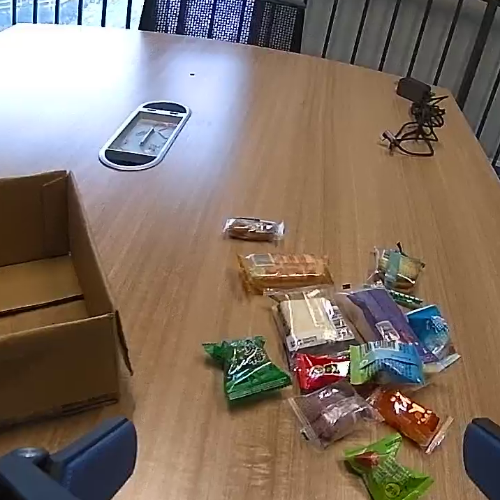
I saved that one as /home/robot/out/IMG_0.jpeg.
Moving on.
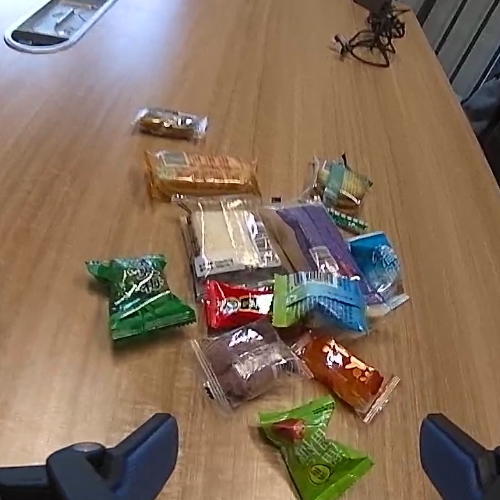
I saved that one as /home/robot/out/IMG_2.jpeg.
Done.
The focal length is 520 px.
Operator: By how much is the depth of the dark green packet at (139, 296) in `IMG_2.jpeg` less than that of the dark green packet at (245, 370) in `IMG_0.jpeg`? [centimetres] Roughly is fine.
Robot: 11 centimetres
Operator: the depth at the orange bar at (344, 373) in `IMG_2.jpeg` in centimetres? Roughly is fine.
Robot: 33 centimetres
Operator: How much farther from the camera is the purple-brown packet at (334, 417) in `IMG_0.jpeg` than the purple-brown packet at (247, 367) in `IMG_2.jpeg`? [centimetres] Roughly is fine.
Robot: 9 centimetres
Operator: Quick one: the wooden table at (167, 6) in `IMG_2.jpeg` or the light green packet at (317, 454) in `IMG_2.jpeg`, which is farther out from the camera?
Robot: the wooden table
